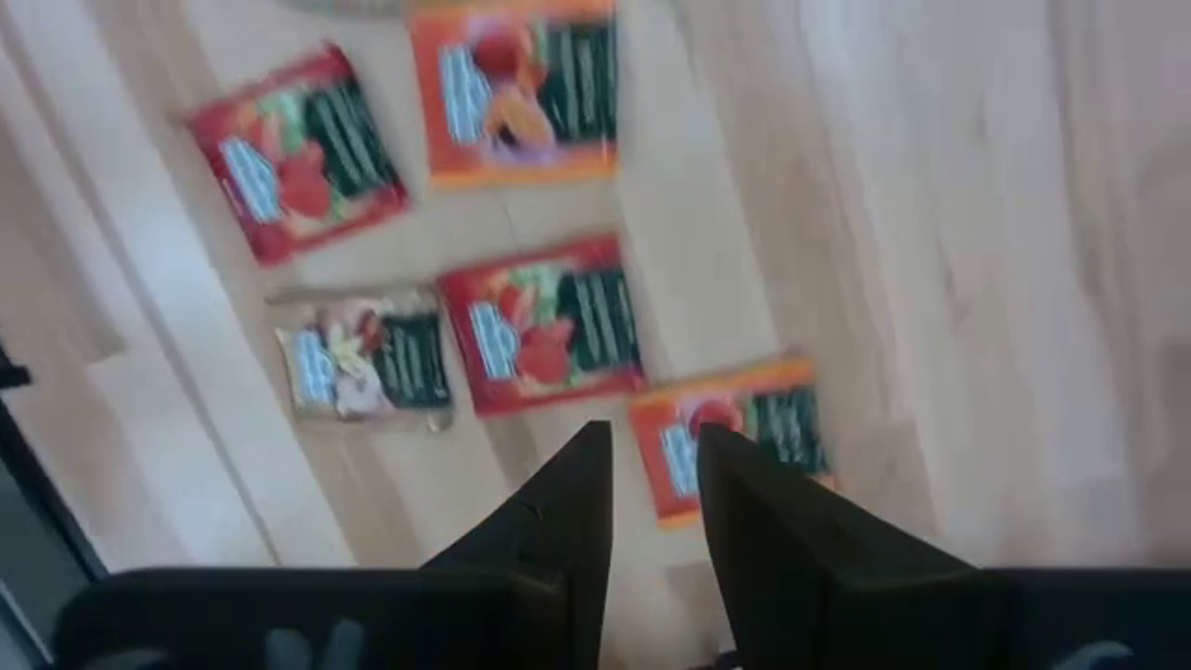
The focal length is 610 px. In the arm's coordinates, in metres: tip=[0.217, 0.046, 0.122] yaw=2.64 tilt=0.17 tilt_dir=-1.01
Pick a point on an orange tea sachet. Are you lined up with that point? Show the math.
Orange tea sachet: at (674, 455)
Where the gripper would land: (676, 289)
Gap right in the image ≈ 0.002 m
Gap up in the image ≈ -0.072 m
Image right, in the arm's axes = (cos(yaw), sin(yaw)) = (cos(2.64), sin(2.64)) = (-0.877, 0.481)
Image up, in the arm's axes = (-sin(yaw), cos(yaw)) = (-0.481, -0.877)
Move = gap right × image right + gap up × image up = 0.002 × (-0.877, 0.481) + (-0.072) × (-0.481, -0.877) = (0.033, 0.064) m
Goal = tip + move = (0.217, 0.046) + (0.033, 0.064) = (0.250, 0.110) m
Length of the move = √(0.033² + 0.064²) = 0.072 m
Lined up (within 0.02 m)? 0.072 ≥ 0.02, so no
